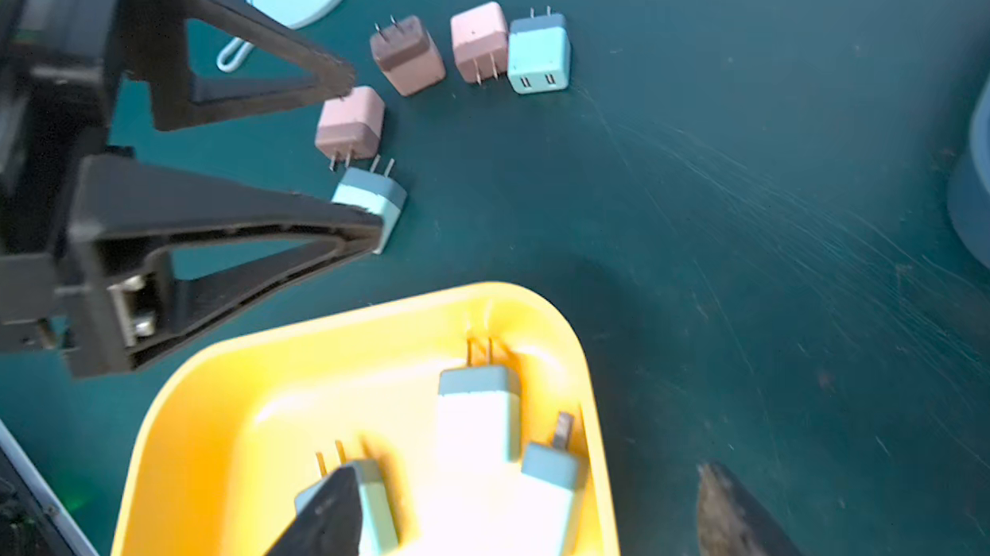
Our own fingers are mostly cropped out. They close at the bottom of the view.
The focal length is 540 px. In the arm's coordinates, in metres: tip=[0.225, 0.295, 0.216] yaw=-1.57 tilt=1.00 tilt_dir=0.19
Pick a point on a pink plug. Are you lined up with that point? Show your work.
Pink plug: at (351, 124)
Spot straight below the gripper: (613, 520)
Gap right in the picture ≈ -0.178 m
Gap up in the picture ≈ 0.237 m
Picture right, in the arm's axes = (cos(yaw), sin(yaw)) = (cos(-1.57), sin(-1.57)) = (0.001, -1.000)
Picture up, in the arm's axes = (-sin(yaw), cos(yaw)) = (1.000, 0.001)
Move = gap right * picture right + gap up * picture up = -0.178 * (0.001, -1.000) + 0.237 * (1.000, 0.001) = (0.237, 0.178) m
Target = tip + move = (0.225, 0.295) + (0.237, 0.178) = (0.462, 0.473) m
Length of the move = sqrt(0.237^2 + 0.178^2) = 0.296 m
Lined up (within 0.02 m)? 0.296 >= 0.02, so no
